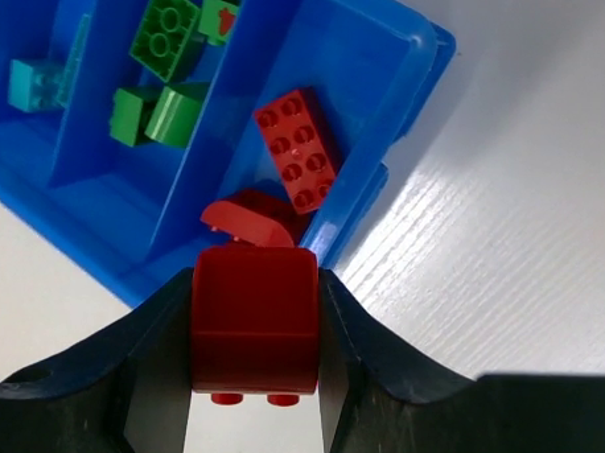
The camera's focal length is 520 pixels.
Please report the distance between the lens and the spot at <64, 145>. Round it. Answer in a sentence.

In this image, the depth of the spot at <64, 145> is roughly 31 cm.

What's the distance from my viewpoint to the spot at <579, 107>? Round it. Answer in a sentence.

The distance between the camera and the spot at <579, 107> comes out to 24 cm.

Which is closest to the camera between the spot at <305, 340> and the spot at <115, 292>? Answer in a sentence.

Weighing the spot at <305, 340> against the spot at <115, 292> for camera distance, the nearer is the spot at <305, 340>.

In this image, which is closer: the spot at <572, 160> or the spot at <363, 263>? Answer in a sentence.

From the camera's viewpoint, the closer of the spot at <572, 160> and the spot at <363, 263> is the spot at <572, 160>.

